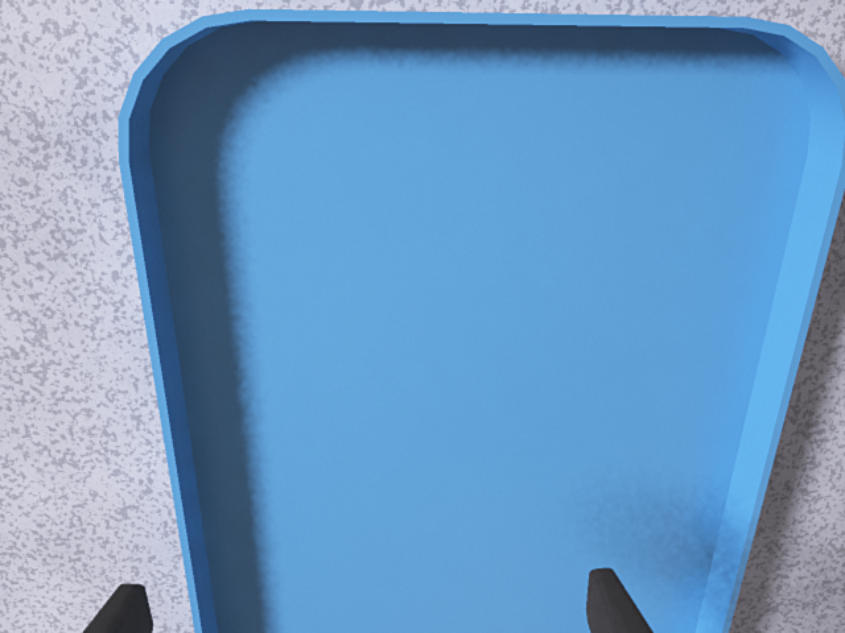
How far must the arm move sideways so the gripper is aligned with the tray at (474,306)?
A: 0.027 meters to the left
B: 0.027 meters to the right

B: 0.027 meters to the right

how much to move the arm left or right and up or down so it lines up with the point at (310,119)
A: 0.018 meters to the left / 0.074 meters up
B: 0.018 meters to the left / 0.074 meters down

A: 0.018 meters to the left / 0.074 meters up

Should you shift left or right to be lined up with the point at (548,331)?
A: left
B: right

B: right

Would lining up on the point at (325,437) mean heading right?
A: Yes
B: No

B: No

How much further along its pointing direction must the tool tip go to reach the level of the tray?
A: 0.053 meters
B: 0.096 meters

B: 0.096 meters

